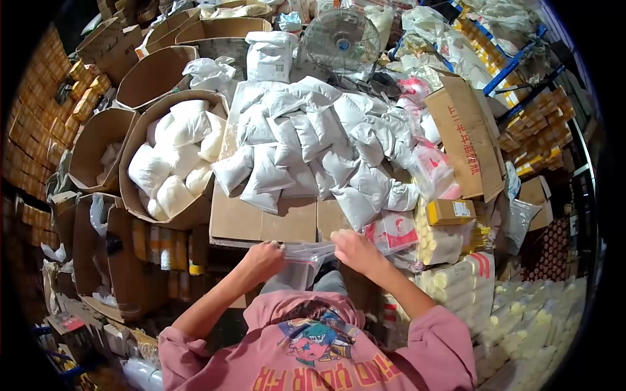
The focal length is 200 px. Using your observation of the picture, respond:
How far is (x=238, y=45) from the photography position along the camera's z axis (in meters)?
1.240

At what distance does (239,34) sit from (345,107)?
1.722 meters

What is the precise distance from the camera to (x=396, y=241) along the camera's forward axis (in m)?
0.889

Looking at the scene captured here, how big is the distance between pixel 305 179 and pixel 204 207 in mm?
499

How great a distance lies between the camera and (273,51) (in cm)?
87.8

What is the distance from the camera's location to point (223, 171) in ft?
2.652

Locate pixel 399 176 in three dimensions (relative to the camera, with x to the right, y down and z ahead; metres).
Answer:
(0.495, -0.085, 0.969)

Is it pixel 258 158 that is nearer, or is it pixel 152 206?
pixel 258 158

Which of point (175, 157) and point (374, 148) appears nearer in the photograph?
point (374, 148)

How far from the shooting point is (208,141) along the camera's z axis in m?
0.973

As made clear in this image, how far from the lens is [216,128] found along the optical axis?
997 millimetres

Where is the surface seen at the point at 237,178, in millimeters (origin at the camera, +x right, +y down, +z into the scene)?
(-285, -59, 821)

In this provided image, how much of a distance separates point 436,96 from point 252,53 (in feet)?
3.523

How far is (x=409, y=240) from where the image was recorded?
2.921ft

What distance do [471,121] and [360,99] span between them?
0.577 metres

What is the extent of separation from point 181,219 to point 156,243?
13.88 inches

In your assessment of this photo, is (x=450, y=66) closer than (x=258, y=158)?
No

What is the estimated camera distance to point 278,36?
0.788m

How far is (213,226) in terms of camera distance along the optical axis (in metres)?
0.789

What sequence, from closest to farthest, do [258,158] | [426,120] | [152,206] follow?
[258,158] → [152,206] → [426,120]

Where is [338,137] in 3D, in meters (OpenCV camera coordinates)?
(0.151, -0.249, 0.878)

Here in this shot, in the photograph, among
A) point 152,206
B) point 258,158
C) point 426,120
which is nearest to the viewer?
point 258,158

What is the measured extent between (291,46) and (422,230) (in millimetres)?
1228
